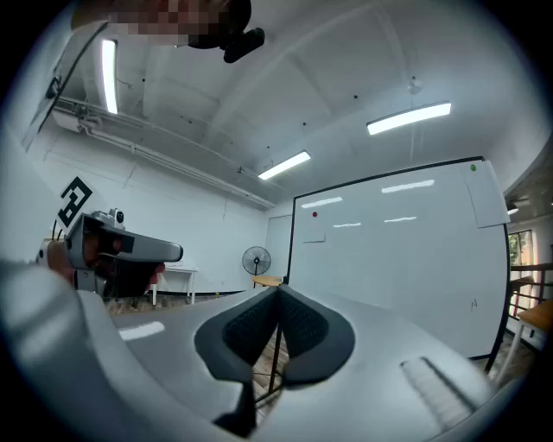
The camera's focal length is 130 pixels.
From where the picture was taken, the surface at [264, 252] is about 388 centimeters away.
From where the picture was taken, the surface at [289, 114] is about 215 centimeters away.
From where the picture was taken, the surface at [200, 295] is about 273 centimeters away.
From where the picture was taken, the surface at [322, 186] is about 325 centimeters away.
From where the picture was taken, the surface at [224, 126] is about 251 centimeters away.
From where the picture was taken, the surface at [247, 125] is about 249 centimeters away.
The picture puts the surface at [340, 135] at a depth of 223 centimeters.
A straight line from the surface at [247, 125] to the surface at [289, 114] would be 95 centimeters long.
